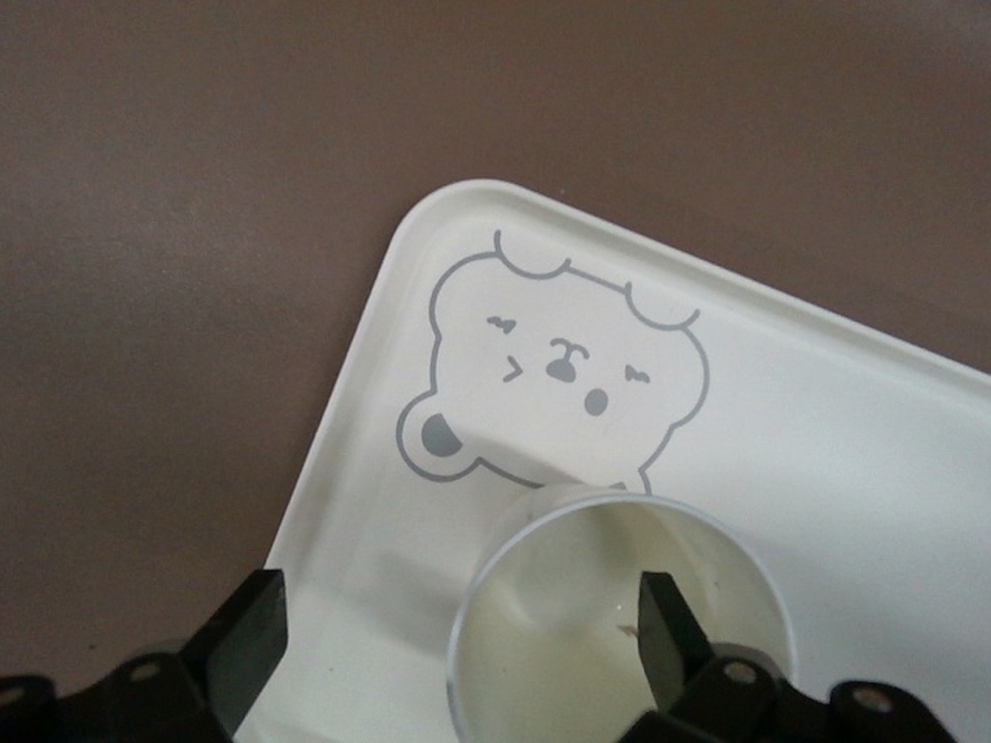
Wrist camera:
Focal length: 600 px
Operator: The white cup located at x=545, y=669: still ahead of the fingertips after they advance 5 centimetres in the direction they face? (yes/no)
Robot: No.
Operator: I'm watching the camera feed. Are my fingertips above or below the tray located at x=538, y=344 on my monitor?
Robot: Below.
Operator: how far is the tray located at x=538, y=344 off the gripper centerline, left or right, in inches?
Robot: Right by 0.9 inches.
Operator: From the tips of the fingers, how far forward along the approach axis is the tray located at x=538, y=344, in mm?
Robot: 54 millimetres.
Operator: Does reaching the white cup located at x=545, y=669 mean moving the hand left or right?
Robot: Right.
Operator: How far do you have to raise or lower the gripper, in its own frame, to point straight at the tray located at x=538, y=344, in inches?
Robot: Up by 2.7 inches.
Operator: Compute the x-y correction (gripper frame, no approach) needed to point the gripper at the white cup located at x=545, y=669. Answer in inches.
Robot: Right by 1.0 inches, then down by 1.3 inches.
